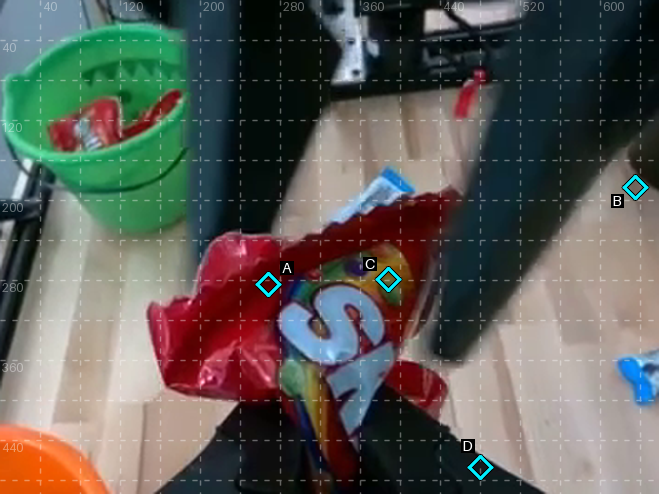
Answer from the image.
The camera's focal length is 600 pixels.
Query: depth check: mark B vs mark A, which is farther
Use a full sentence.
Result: When mark B and mark A are compared by camera distance, the farther is mark B.
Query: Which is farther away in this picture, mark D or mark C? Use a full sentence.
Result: For mark D versus mark C, the deeper object is mark C.
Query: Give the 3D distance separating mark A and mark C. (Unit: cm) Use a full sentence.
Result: The real-world distance between mark A and mark C is approximately 2 cm.
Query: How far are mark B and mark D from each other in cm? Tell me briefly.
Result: Mark B and mark D are 55 cm apart.
